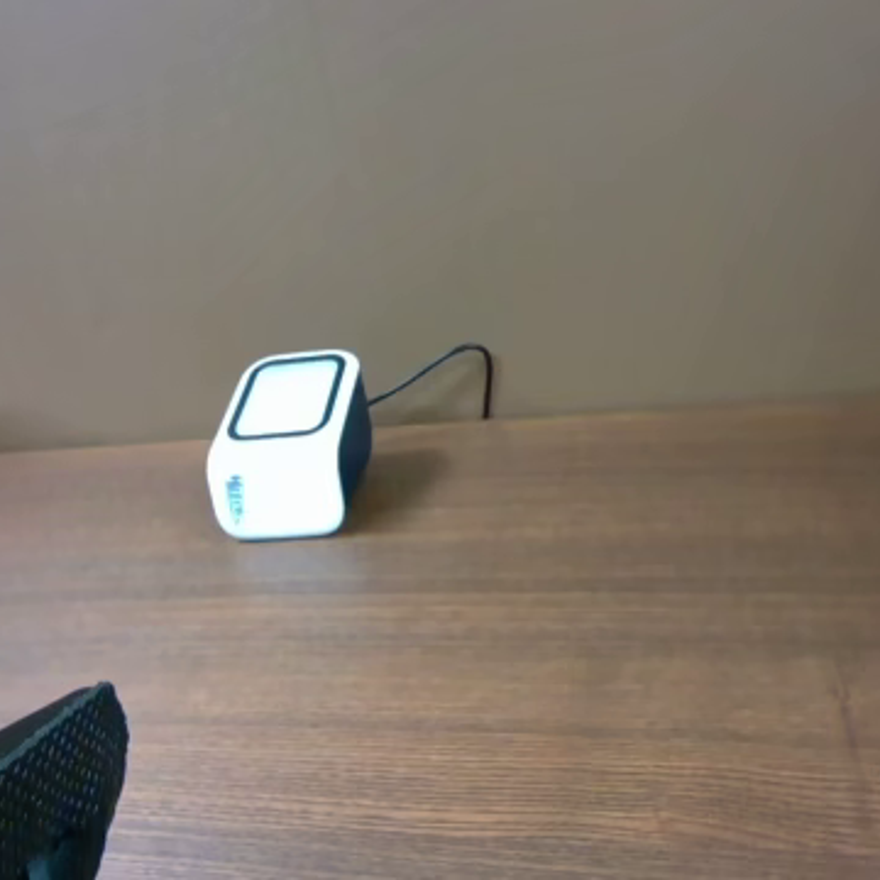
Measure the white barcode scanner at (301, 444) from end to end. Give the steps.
Real span ~ 10.3 cm
Endpoints: (211, 444), (370, 444)
Span in the image = 370 - 211 = 159 px
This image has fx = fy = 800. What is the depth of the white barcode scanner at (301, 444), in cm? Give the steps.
Distance = focal length * real span / span in the image = 800 * 10.3 / 159 = 51.8 cm
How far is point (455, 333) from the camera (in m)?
0.626
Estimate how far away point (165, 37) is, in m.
0.556
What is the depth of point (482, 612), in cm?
42.0
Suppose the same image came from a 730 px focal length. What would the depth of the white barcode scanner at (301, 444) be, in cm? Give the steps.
Distance = focal length * real span / span in the image = 730 * 10.3 / 159 = 47.3 cm
